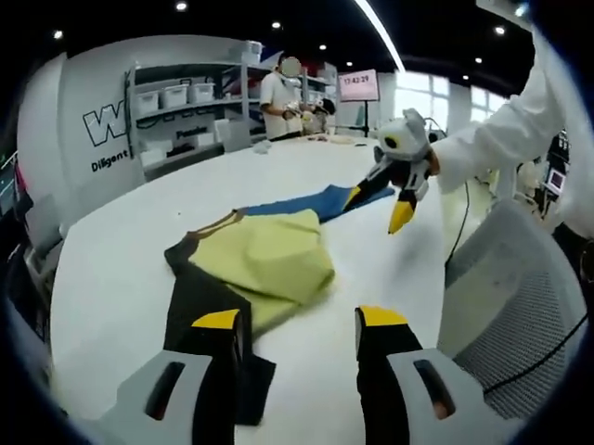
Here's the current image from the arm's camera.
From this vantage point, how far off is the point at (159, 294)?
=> 22.7 centimetres
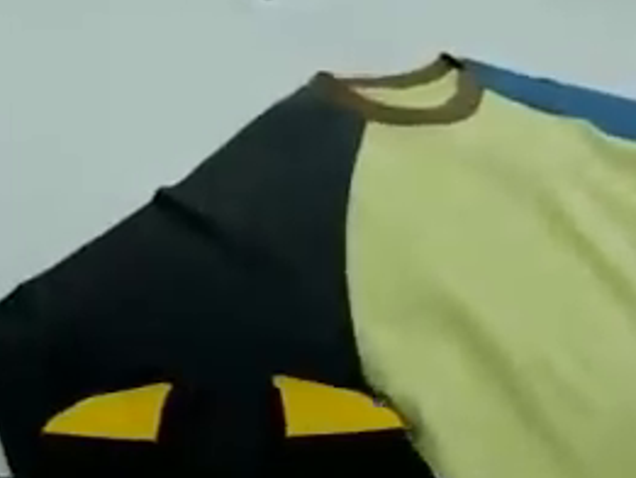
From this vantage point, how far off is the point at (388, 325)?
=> 20.7 centimetres
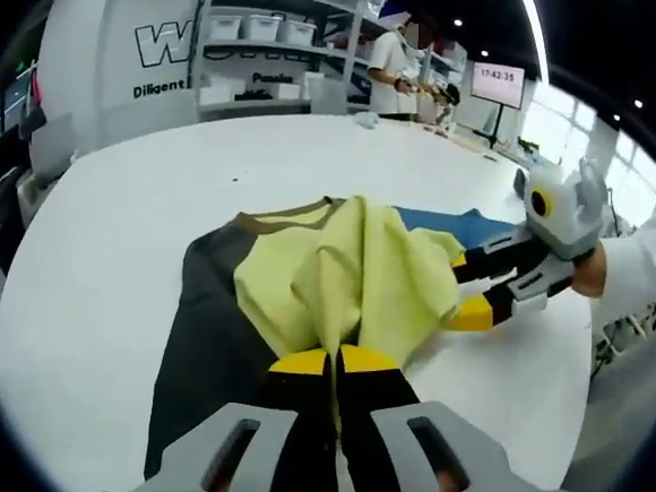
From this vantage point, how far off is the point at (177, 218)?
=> 26.0 centimetres
